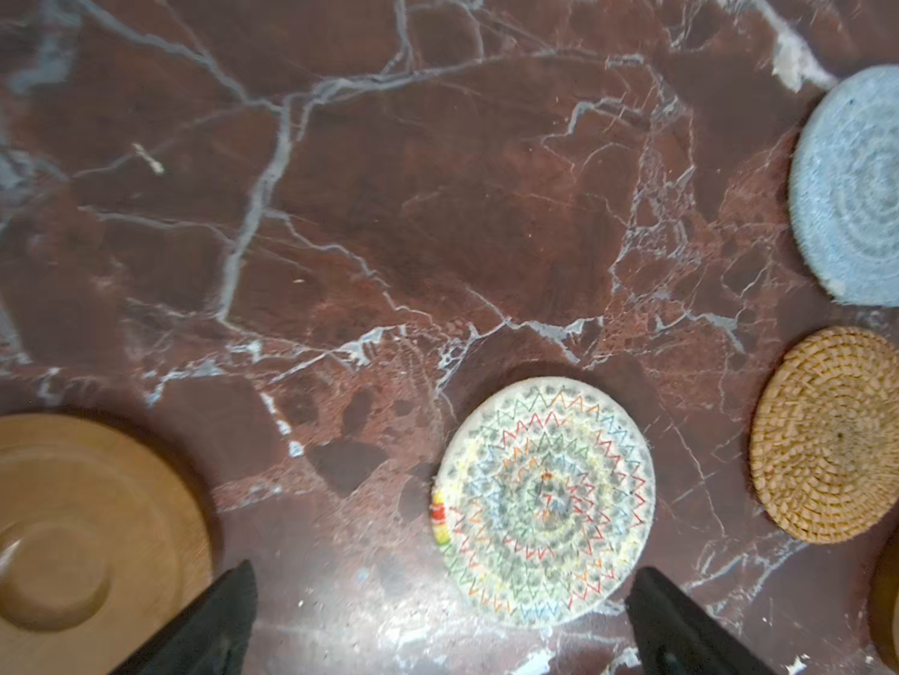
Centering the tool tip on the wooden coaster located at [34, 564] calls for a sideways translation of fifteen centimetres to the left.
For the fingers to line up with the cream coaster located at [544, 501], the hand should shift five centimetres to the right.
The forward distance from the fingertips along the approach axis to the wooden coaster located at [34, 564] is four centimetres.
